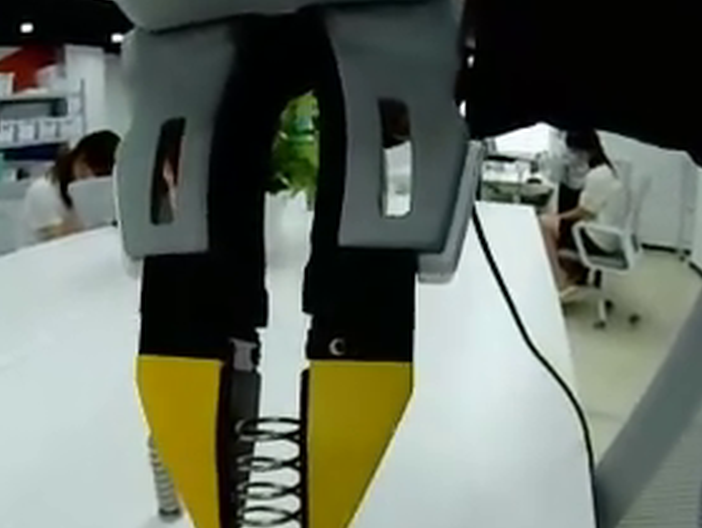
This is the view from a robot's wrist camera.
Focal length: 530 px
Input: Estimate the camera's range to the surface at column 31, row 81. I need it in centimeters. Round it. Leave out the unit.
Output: 552
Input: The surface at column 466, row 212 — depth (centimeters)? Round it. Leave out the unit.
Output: 11
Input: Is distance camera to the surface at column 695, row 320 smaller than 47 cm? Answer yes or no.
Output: yes
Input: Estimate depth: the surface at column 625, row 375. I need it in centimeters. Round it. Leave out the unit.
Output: 232
